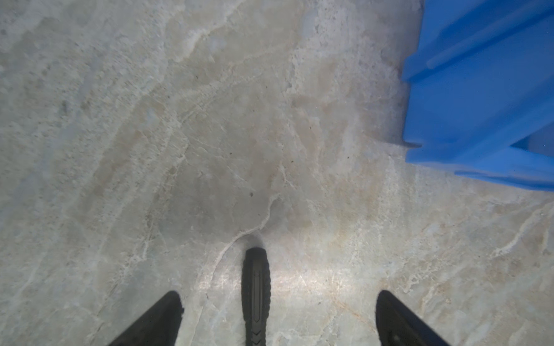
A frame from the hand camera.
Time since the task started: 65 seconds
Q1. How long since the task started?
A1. It has been 65 seconds since the task started.

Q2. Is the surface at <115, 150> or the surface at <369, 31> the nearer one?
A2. the surface at <115, 150>

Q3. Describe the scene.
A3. A slim black object with a ridged, handle-like end lies on a grey-beige marbled surface, between two dark gripper fingers at the bottom edge. Part of a blue plastic container is visible in the upper right corner.

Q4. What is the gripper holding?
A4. Nothing that can be seen

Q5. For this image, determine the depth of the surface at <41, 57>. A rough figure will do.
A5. around 0.13 meters

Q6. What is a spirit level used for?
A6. Checking if a surface is level or plumb

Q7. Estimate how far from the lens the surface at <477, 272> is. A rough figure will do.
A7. around 0.19 meters

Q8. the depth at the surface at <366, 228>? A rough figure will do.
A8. around 0.16 meters

